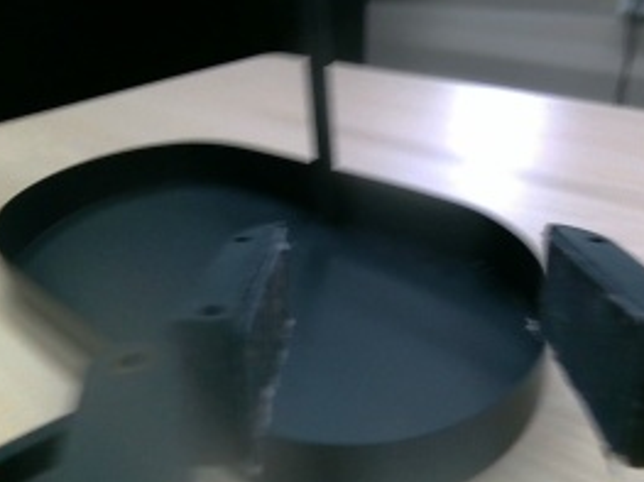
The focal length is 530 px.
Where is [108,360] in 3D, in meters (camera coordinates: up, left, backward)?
(-0.015, 0.027, -0.071)

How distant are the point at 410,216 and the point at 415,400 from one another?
0.355 ft

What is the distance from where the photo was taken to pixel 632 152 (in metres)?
0.371

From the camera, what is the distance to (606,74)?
128.5 centimetres

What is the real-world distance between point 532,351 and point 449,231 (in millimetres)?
75

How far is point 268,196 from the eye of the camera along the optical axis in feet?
1.119

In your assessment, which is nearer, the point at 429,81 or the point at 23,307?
the point at 23,307

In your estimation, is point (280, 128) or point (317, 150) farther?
point (280, 128)

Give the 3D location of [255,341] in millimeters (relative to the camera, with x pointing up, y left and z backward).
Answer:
(-14, 9, -75)

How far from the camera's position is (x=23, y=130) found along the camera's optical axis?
510mm

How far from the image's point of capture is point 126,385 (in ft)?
0.217

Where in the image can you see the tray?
[397,439]

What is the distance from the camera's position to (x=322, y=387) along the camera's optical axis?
200 millimetres

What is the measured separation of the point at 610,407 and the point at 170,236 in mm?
272

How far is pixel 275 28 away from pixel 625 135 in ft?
3.373

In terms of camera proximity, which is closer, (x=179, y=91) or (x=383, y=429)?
(x=383, y=429)

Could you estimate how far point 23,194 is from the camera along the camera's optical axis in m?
0.311

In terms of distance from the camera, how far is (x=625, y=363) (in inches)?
2.78
